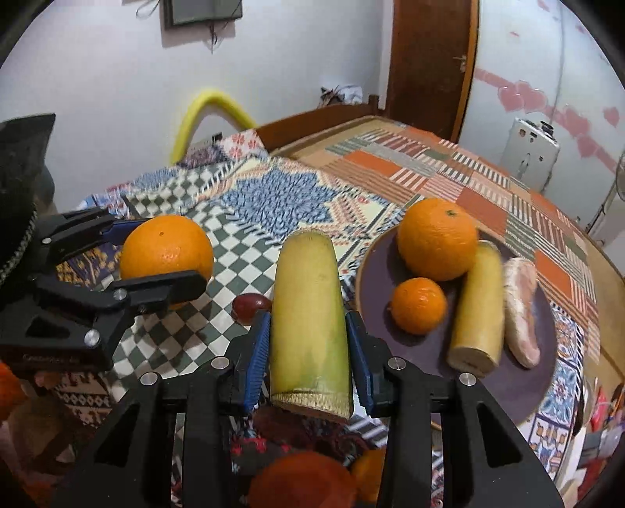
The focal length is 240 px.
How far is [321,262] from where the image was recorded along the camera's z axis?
0.128 metres

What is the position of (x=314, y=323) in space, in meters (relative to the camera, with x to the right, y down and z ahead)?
(0.004, 0.028, 0.103)

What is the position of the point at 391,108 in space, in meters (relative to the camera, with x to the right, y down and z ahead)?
(0.976, -1.703, 2.207)

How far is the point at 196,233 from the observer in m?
0.133

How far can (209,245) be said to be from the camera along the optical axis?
0.140 metres

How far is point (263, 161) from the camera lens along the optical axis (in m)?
0.342

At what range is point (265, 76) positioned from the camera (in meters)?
1.141

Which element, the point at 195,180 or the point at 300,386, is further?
the point at 195,180

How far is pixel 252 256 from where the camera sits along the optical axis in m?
0.208

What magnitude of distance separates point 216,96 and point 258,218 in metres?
1.153

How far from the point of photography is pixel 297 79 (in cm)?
133.4

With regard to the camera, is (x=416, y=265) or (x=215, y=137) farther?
(x=215, y=137)

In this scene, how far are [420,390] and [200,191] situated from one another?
345 millimetres

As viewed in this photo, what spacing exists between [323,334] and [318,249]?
0.051 meters

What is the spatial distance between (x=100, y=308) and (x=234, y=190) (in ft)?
0.740

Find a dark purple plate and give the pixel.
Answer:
(520, 379)

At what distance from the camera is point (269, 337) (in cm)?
10.9

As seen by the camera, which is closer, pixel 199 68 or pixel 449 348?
pixel 449 348

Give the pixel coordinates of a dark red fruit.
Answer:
(250, 307)
